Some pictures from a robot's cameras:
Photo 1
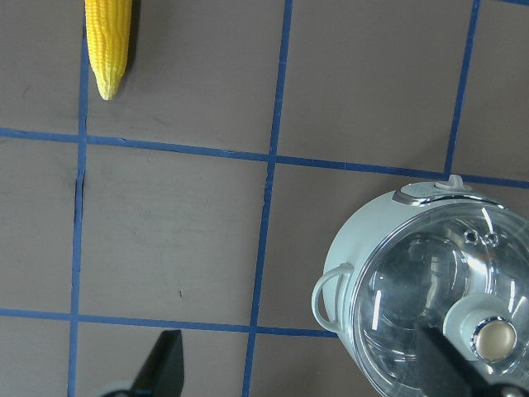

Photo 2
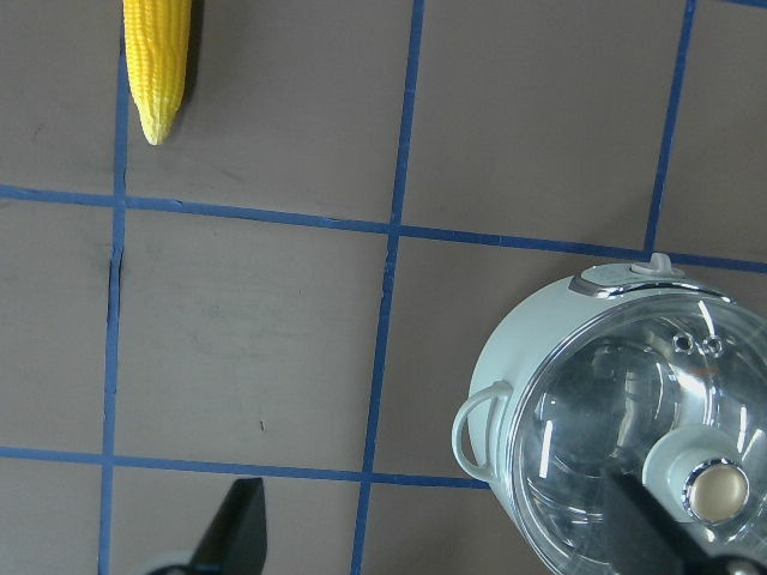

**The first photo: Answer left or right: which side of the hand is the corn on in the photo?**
left

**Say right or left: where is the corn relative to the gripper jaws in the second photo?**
left

